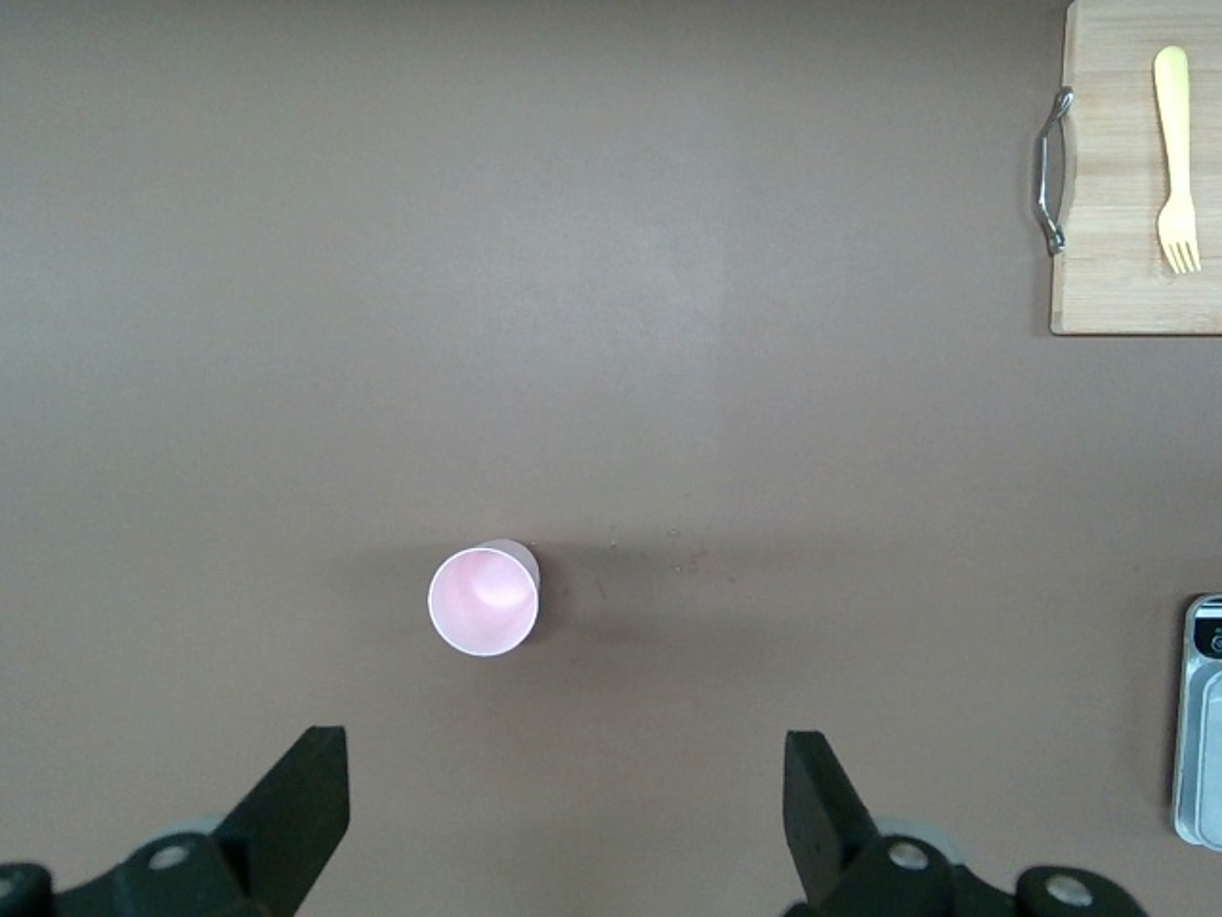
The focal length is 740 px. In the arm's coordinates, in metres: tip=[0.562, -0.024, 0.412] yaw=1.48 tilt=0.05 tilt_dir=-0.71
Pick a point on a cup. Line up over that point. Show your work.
Cup: pixel (485, 591)
Where the gripper would land: (620, 475)
Error right in the image ≈ -0.107 m
Error up in the image ≈ -0.088 m
Image right, in the arm's axes = (cos(yaw), sin(yaw)) = (cos(1.48), sin(1.48)) = (0.091, 0.996)
Image up, in the arm's axes = (-sin(yaw), cos(yaw)) = (-0.996, 0.091)
Move = error right × image right + error up × image up = -0.107 × (0.091, 0.996) + (-0.088) × (-0.996, 0.091) = (0.078, -0.115) m
New position = tip + move = (0.562, -0.024) + (0.078, -0.115) = (0.640, -0.139) m
Length of the move = √(0.078² + (-0.115)²) = 0.139 m
Lined up to begin with (within 0.02 m)? 0.139 ≥ 0.02, so no
